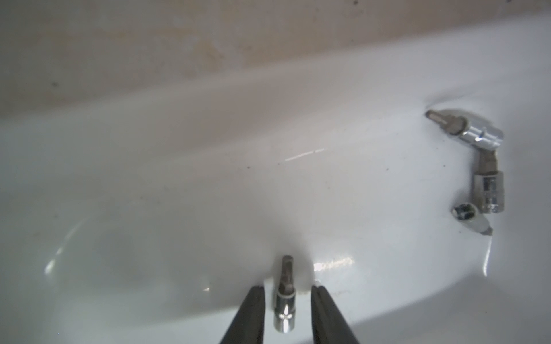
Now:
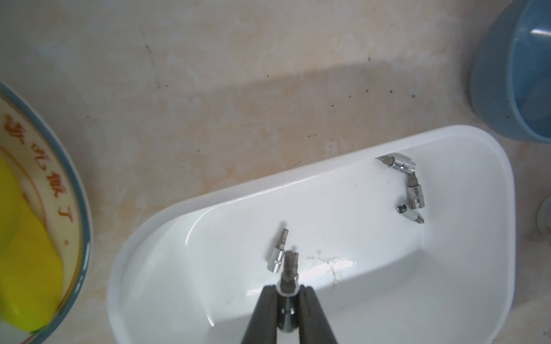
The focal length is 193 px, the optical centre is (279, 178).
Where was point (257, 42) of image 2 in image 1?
out of view
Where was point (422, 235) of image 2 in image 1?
[486, 254]
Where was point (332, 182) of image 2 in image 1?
[346, 162]
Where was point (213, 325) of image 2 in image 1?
out of view
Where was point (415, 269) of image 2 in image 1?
[466, 304]
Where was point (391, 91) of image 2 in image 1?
out of view
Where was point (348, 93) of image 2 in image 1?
out of view
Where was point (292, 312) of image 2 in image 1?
on the gripper
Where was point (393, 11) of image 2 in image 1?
out of view
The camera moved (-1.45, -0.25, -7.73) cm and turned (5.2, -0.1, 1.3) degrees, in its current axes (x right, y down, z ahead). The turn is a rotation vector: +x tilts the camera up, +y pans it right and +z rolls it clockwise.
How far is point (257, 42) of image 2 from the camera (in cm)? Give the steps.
In image 1: out of view, so can't triangulate
Depth ~ 14.1 cm
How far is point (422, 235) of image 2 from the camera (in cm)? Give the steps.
In image 1: (486, 254)
Lens distortion: small
Corrected for the turn = (486, 254) rotated by (-5.2, 0.1, -1.3) degrees = (497, 270)
Parallax in x = 497 - 422 = 75 px
Pixels from centre = 497 - 279 = 218 px
Depth = (focal length * move right - pixels from centre * move ahead) / parallax = (193 * (-1.45) - 218 * (-7.73)) / 75 = (-279.85 - (-1685.14)) / 75 = 1405.29 / 75 = 18.7 cm
